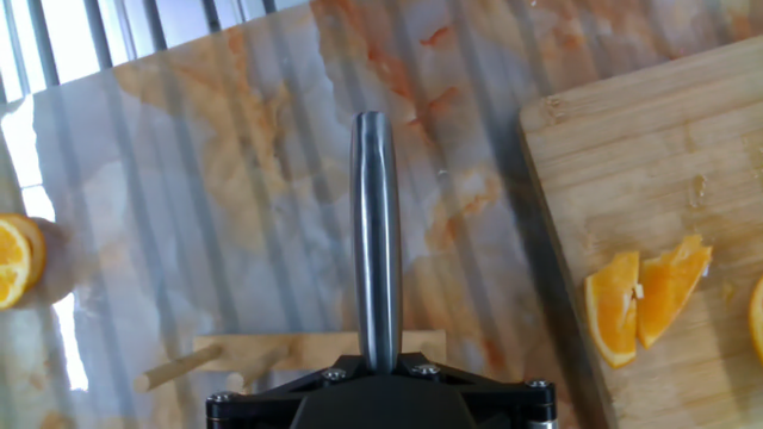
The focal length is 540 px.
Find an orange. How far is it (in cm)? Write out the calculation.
Pixel: (671, 272)
Endpoints: (636, 330), (693, 235)
Size in pixels = √((693 − 636)² + (330 − 235)²) = 111 px
Actual size ≈ 6.1 cm
Depth = focal length × actual size ÷ size in pixels = 540 × 6.1 ÷ 111 = 29.7 cm
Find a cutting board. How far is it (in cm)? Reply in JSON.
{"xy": [645, 138], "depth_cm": 33.3}
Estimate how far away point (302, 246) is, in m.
0.359
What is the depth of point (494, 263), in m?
0.350
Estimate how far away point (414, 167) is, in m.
0.359
